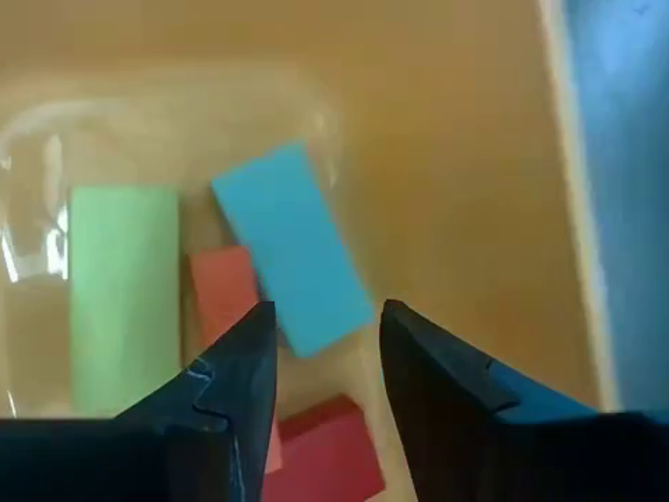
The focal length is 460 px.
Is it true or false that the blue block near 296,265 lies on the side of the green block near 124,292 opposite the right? False
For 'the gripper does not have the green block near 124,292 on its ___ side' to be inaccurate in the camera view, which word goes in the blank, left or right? Left
